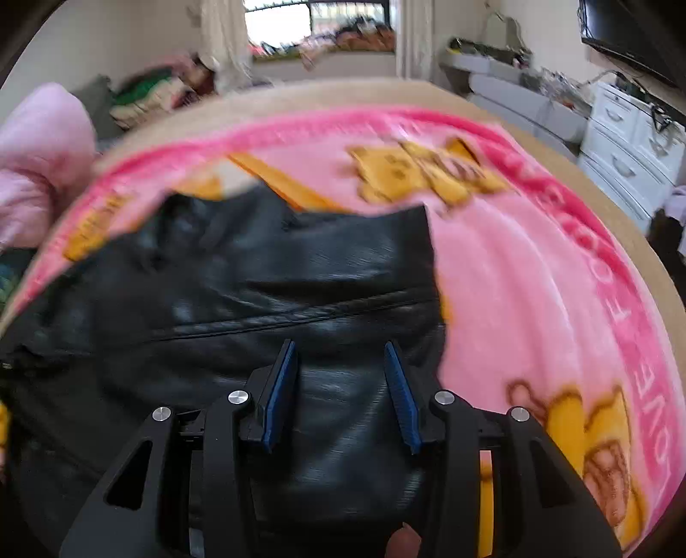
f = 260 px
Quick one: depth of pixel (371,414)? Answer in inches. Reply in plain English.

From the viewpoint of this photo, pixel (371,414) is 4 inches away.

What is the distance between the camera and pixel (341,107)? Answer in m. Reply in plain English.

In camera coordinates, pixel (341,107) has a depth of 0.61 meters.

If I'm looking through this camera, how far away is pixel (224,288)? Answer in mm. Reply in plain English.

The distance between the lens and pixel (224,288) is 152 millimeters.

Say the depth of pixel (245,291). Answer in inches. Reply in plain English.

Relative to the camera, pixel (245,291) sits at a depth of 6 inches.

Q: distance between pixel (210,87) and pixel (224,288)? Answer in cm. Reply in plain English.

The distance from pixel (210,87) to pixel (224,288) is 238 centimeters.

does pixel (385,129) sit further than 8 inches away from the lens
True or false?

True.

